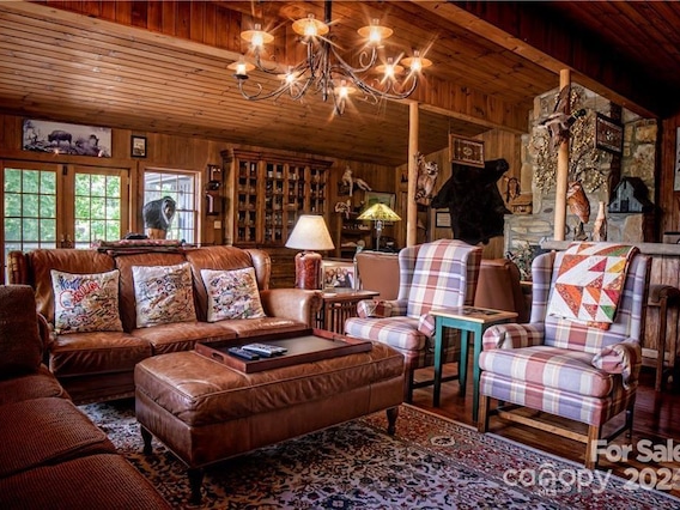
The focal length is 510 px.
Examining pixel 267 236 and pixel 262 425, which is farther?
pixel 267 236

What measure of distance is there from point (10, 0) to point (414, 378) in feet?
12.4

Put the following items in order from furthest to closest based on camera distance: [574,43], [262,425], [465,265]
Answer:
[574,43] → [465,265] → [262,425]

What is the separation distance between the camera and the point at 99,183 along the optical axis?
6.00 meters

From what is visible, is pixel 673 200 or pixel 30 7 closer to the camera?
pixel 30 7

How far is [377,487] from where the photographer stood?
222 cm

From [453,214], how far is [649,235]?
9.77 feet

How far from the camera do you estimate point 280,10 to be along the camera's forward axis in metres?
4.52

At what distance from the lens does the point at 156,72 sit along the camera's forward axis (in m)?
5.08

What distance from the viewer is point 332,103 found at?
6.50 m

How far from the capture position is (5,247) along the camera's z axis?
17.6 ft

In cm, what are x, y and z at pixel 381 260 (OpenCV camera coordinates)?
(41, 5, 513)

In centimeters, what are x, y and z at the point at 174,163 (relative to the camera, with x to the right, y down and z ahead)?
(-213, -118, 656)

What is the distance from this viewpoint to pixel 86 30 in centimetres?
423

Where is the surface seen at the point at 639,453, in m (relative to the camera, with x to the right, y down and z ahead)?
(1.54, 1.02, 2.67)

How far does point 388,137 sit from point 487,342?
549cm

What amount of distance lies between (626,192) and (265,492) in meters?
6.09

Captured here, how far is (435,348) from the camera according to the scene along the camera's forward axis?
3335 mm

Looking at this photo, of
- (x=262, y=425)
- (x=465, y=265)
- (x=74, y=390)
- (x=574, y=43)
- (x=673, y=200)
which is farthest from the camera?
(x=673, y=200)

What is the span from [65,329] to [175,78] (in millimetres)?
3181

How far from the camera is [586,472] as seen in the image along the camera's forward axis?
243 cm

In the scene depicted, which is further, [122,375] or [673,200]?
[673,200]

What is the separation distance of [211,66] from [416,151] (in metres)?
2.34
